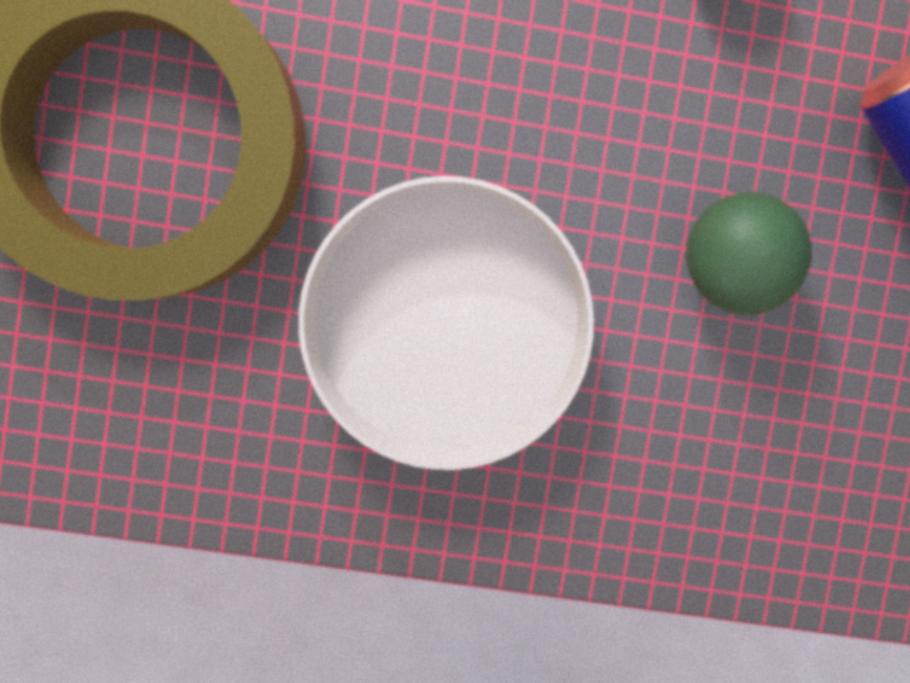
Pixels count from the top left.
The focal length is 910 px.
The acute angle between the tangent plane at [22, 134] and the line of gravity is 0°.
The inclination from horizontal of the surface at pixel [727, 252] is 37°.
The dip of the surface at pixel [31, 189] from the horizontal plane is 90°.
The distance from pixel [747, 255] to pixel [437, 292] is 11 centimetres.
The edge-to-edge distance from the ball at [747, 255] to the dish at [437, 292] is 4 centimetres.
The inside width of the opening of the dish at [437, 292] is 10 centimetres.
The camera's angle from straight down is 5°.
